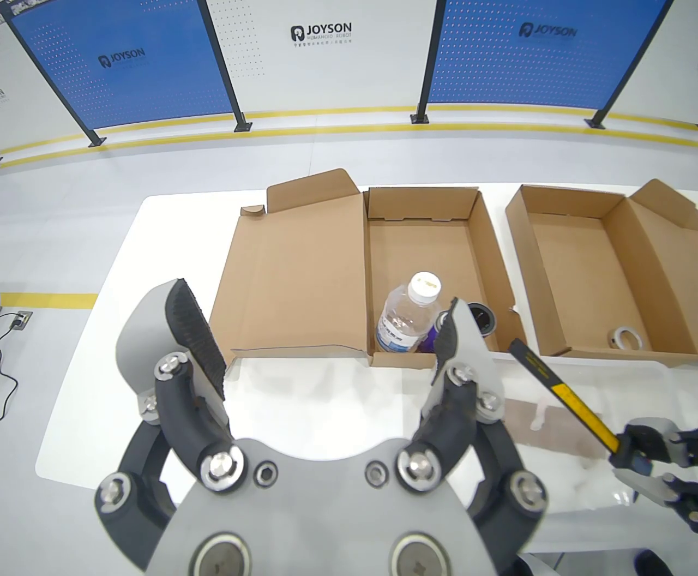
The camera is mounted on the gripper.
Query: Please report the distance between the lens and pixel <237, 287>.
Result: It's about 1.5 ft away.
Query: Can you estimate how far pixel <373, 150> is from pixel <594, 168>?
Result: About 5.2 ft.
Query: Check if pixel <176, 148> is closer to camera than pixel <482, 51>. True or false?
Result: False.
